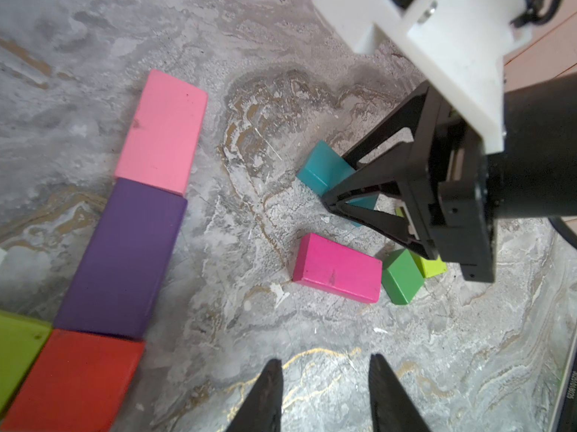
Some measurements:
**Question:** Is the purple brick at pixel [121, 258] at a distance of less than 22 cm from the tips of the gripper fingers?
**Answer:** yes

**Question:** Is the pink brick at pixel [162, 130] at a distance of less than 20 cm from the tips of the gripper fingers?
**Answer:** yes

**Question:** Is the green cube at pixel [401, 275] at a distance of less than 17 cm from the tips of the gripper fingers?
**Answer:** yes

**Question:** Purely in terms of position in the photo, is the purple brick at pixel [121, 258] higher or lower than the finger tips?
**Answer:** higher

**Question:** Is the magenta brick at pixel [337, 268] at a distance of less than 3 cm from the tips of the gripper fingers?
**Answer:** no

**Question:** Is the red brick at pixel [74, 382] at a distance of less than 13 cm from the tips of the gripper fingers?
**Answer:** yes

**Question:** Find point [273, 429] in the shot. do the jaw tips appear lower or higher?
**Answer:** higher

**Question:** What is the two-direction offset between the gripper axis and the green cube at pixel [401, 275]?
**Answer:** right 5.6 cm, down 2.8 cm

